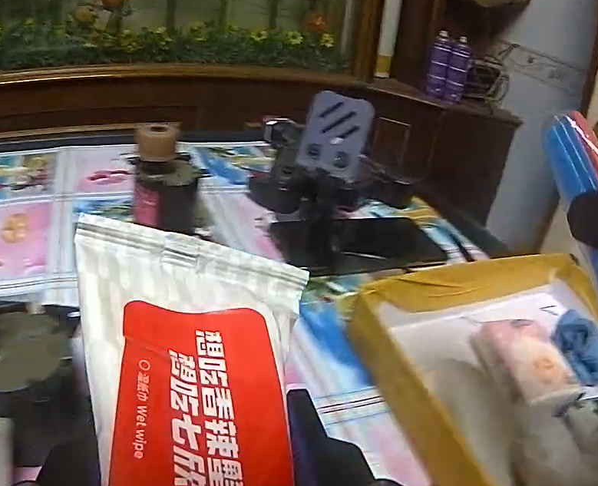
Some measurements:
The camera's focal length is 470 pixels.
Say whether the red label at [200, 415] sits closer to the lens than the surface at [465, 101] does. (yes/no)
Answer:
yes
What distance separates the surface at [172, 189] from the camera?
Answer:
363 mm
Give the pixel coordinates of a yellow box.
Answer:
[369, 331]
what is distance of the surface at [73, 477] to the camera
Answer:
75 mm
Do you have the black phone stand in sight? (yes/no)
Answer:
yes
